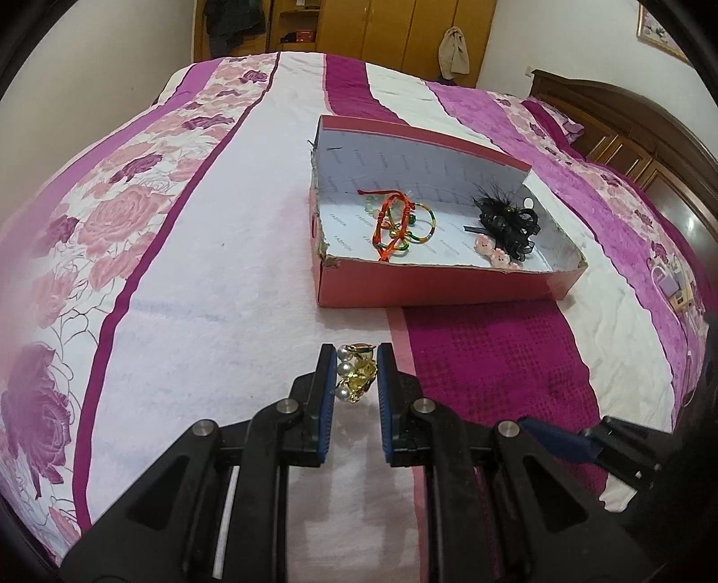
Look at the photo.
Compare the depth of the black feather hair clip at (506, 220) and the red box at (431, 286). Which is farther? Reply in plain English. Answer: Given the black feather hair clip at (506, 220) and the red box at (431, 286), the farther one from the lens is the black feather hair clip.
What is the distance between the camera and the spot at pixel (290, 327)? Reply in plain English. Answer: The depth of the spot at pixel (290, 327) is 0.17m.
How far off is the spot at pixel (346, 50) from whoever took this picture? Reply in plain English. Answer: From where the picture was taken, the spot at pixel (346, 50) is about 1.77m away.
I'm checking: the spot at pixel (145, 164) further than 0.23m from the camera? (Y/N) Answer: Y
Distance from camera to the spot at pixel (381, 504): does it exceed 0.06m? (Y/N) Answer: Y
Say how far the red box at (431, 286) is from the spot at pixel (346, 50). Reply in plain English. Answer: In the real scene, the red box at (431, 286) and the spot at pixel (346, 50) are separated by 2.61m, point to point.
What depth does the camera see the spot at pixel (137, 205) at? Reply in plain English. Answer: Relative to the camera, the spot at pixel (137, 205) sits at a depth of 0.23m.
Compute the depth of the spot at pixel (446, 63) in camera coordinates. Reply in plain English. Answer: The z-distance from the camera to the spot at pixel (446, 63) is 1.83m.
